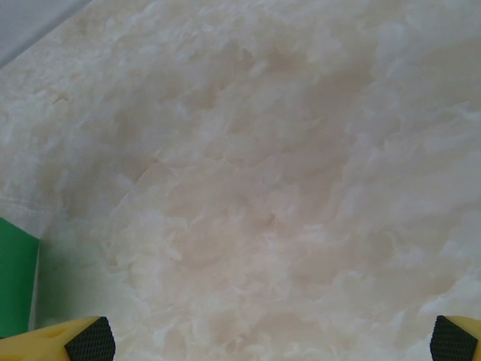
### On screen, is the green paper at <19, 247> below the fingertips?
No.

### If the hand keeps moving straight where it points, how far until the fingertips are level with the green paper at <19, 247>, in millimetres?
Approximately 204 millimetres.

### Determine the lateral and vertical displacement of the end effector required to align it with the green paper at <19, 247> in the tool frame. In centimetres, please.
24.5 centimetres left; 10.3 centimetres down.

